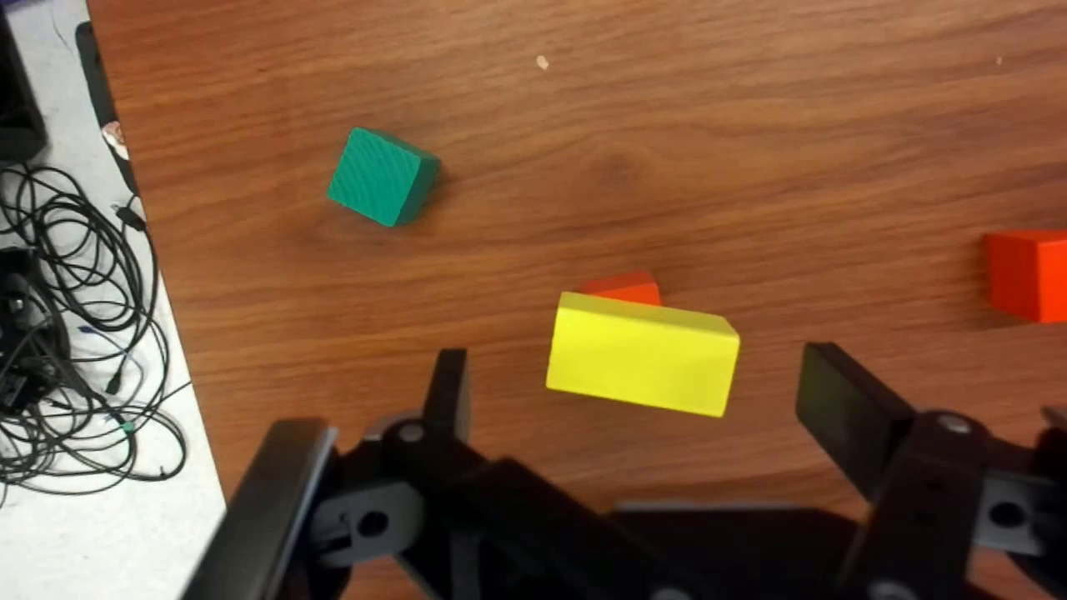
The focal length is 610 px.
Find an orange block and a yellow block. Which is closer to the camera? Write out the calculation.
Orange block: at (1012, 274), depth ~ 22.8 cm
Yellow block: at (643, 354), depth ~ 20.2 cm
Depths: 20.2 < 22.8
Closer: yellow block
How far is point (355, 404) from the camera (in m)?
0.297
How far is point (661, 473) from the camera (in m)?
0.284
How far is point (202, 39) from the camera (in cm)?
26.7
